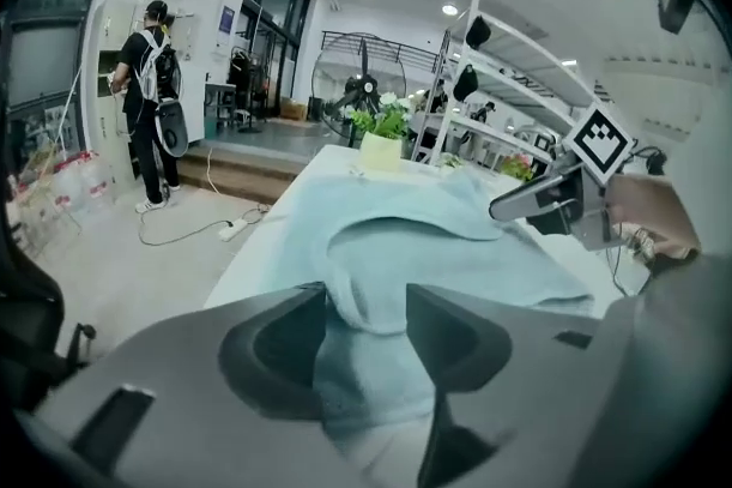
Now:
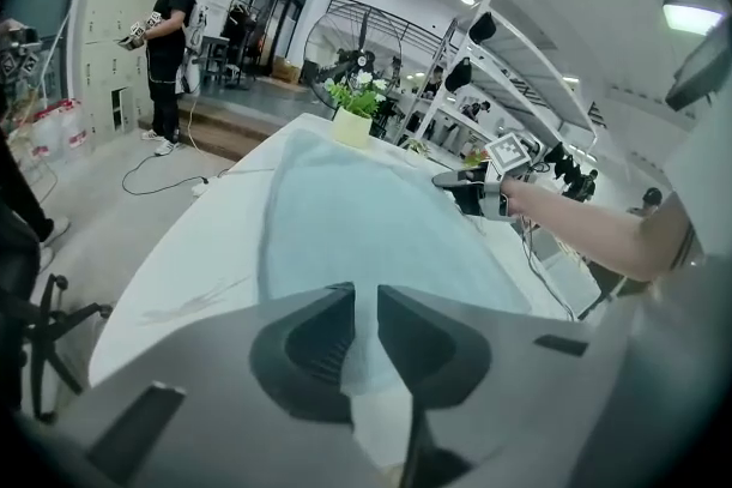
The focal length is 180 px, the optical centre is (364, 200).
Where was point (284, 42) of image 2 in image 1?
[287, 82]
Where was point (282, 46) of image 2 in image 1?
[286, 86]
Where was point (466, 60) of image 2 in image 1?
[469, 67]
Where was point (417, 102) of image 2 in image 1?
[427, 118]
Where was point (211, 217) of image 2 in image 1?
[253, 283]
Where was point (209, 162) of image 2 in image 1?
[231, 205]
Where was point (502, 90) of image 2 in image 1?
[509, 89]
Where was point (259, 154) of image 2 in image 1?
[293, 189]
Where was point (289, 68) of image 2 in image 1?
[296, 107]
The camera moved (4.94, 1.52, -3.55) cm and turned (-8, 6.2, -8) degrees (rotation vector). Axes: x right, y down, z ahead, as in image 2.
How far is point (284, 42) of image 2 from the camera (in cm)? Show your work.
Same point in image 1: (287, 82)
Lens distortion: too large to triangulate
Estimated depth: about 416.9 cm
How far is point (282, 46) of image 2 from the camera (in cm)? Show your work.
Same point in image 1: (286, 86)
Lens distortion: too large to triangulate
Estimated depth: about 416.5 cm
